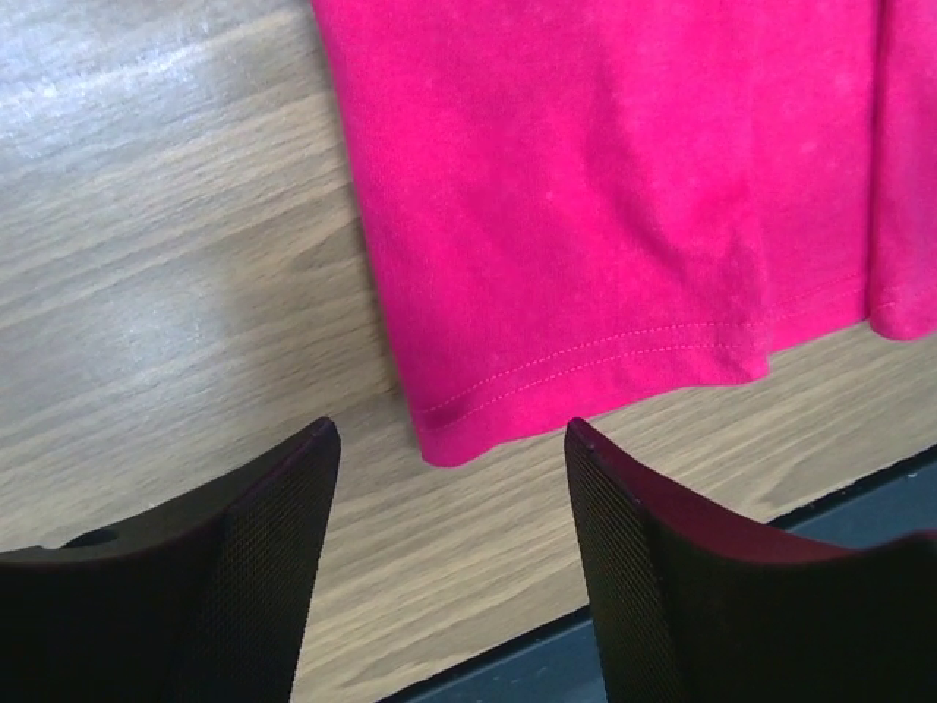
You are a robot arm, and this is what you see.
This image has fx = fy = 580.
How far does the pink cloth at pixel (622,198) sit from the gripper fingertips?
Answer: I'd put it at 0.082 meters.
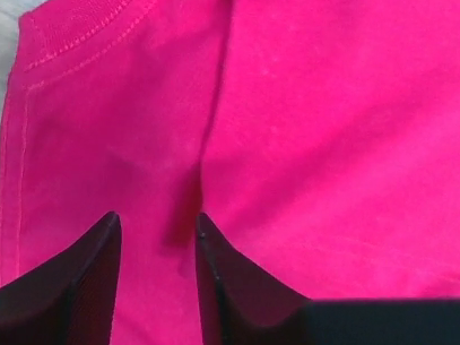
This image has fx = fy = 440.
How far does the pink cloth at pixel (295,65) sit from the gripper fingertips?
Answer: I'd put it at 0.090 meters.
